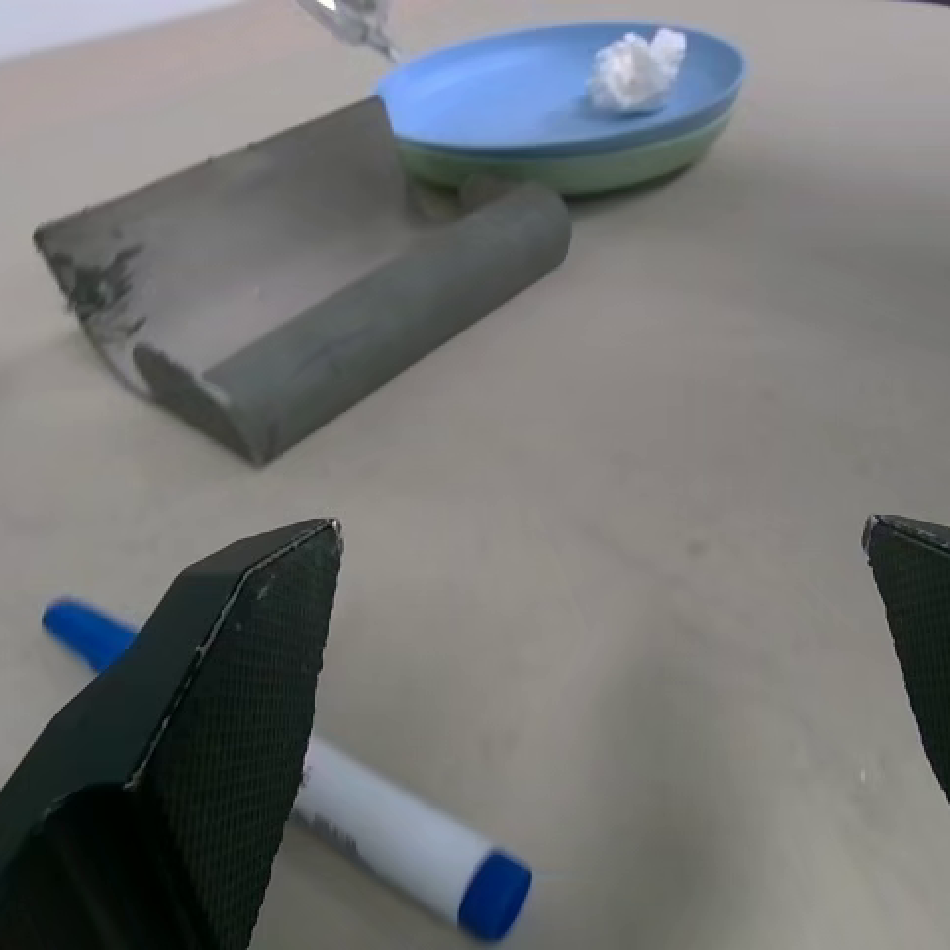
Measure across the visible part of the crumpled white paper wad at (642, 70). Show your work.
Actual span ≈ 4.1 cm
Endpoints: (594, 61), (675, 77)
Apparent span = √((675 - 594)² + (77 - 61)²) = 83 px
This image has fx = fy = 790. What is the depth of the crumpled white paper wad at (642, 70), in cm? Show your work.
Depth = focal length × actual span / apparent span = 790 × 4.1 / 83 = 39.0 cm
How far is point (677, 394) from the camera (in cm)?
23.8
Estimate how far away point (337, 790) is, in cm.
14.4
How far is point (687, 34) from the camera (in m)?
0.420
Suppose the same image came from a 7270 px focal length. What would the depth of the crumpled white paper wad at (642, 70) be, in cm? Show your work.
Depth = focal length × actual span / apparent span = 7270 × 4.1 / 83 = 359.1 cm
